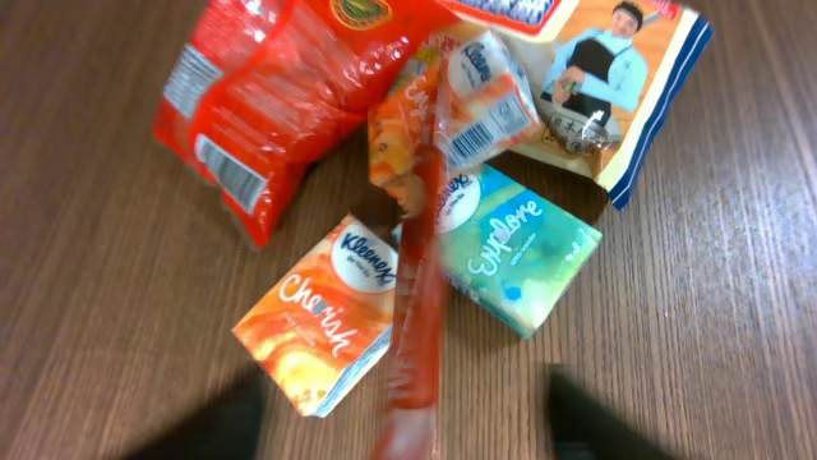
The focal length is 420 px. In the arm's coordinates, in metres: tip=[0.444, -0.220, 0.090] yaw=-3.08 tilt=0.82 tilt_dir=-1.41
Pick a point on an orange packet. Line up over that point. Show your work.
Orange packet: at (313, 331)
Going straight down, the gripper lands at: (412, 383)
Error right in the image: about -0.047 m
Error up in the image: about 0.022 m
Image right, in the arm's axes = (cos(yaw), sin(yaw)) = (cos(-3.08), sin(-3.08)) = (-0.998, -0.062)
Image up, in the arm's axes = (-sin(yaw), cos(yaw)) = (0.062, -0.998)
Move = error right * image right + error up * image up = -0.047 * (-0.998, -0.062) + 0.022 * (0.062, -0.998) = (0.048, -0.019) m
New position = tip + move = (0.444, -0.220) + (0.048, -0.019) = (0.492, -0.239) m
Length of the move = sqrt(0.048^2 + (-0.019)^2) = 0.052 m
Lined up before moving (within 0.02 m)? 0.052 >= 0.02, so no
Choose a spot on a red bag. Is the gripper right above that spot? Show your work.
Red bag: at (287, 65)
Going straight down, the gripper lands at: (412, 383)
Error right in the image: about -0.063 m
Error up in the image: about 0.144 m
Image right, in the arm's axes = (cos(yaw), sin(yaw)) = (cos(-3.08), sin(-3.08)) = (-0.998, -0.062)
Image up, in the arm's axes = (-sin(yaw), cos(yaw)) = (0.062, -0.998)
Move = error right * image right + error up * image up = -0.063 * (-0.998, -0.062) + 0.144 * (0.062, -0.998) = (0.072, -0.140) m
New position = tip + move = (0.444, -0.220) + (0.072, -0.140) = (0.516, -0.360) m
Length of the move = sqrt(0.072^2 + (-0.140)^2) = 0.157 m
Lined up (within 0.02 m)? 0.157 >= 0.02, so no
